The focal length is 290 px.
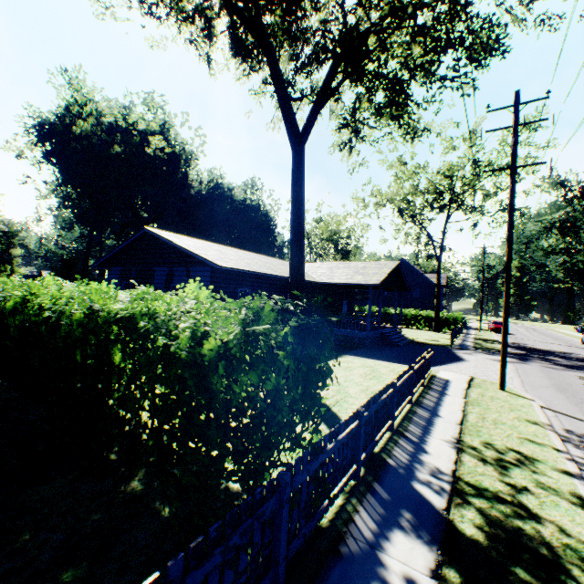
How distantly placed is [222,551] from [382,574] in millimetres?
2202

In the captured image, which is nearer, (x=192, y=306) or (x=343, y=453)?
(x=192, y=306)

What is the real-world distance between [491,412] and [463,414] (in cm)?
107

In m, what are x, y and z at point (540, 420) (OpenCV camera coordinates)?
(7.30, 3.77, 8.58)

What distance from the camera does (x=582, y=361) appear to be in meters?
20.3

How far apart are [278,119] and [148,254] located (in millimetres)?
13337

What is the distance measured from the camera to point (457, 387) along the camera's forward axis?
37.9 feet

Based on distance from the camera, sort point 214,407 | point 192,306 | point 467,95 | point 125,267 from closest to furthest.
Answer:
point 214,407 → point 192,306 → point 467,95 → point 125,267

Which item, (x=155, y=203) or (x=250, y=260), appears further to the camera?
(x=155, y=203)

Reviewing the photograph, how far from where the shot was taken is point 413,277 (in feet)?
167

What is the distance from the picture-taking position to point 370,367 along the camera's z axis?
14.5 meters

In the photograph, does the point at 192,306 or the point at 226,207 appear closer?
the point at 192,306

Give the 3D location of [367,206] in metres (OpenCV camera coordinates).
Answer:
(10.02, -11.36, 38.88)

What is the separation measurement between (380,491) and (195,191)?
176ft

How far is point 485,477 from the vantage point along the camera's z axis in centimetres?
549

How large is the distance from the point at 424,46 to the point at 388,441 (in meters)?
13.9

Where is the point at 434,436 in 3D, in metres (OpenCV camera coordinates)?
(3.47, 3.51, 7.09)

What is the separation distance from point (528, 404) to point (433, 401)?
11.0 feet

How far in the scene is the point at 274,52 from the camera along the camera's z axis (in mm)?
12609

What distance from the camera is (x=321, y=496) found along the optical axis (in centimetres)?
403

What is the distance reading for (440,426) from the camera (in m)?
7.70

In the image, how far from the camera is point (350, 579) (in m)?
3.32

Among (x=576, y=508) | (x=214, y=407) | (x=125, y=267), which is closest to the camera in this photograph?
(x=214, y=407)
